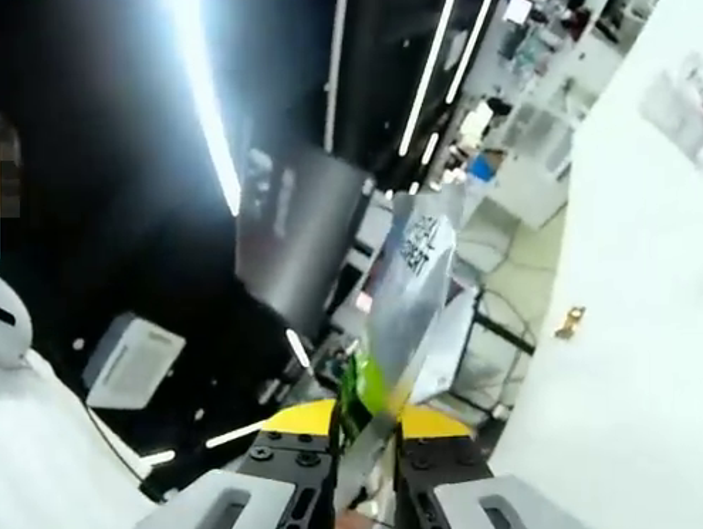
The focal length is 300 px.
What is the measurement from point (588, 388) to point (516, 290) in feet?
8.286

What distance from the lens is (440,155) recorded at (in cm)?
534.6

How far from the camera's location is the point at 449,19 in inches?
131.50

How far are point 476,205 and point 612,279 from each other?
2798mm

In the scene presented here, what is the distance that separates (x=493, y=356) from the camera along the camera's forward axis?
1.800 m

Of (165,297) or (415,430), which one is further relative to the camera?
(165,297)

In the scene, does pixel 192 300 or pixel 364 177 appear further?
pixel 192 300

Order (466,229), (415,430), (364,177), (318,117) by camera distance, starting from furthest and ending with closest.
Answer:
(466,229) → (318,117) → (364,177) → (415,430)

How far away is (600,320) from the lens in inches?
12.68

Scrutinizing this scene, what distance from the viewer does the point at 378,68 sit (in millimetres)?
3081

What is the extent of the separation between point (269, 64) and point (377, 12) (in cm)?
140.6

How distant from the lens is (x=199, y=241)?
2552mm

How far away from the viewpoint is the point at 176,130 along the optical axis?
1.756 metres

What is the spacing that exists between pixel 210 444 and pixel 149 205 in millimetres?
4363

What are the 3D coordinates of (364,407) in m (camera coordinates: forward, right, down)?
(0.095, 0.004, 0.049)

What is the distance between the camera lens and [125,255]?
187.7cm

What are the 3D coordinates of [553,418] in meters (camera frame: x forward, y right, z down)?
(0.306, 0.277, 0.213)
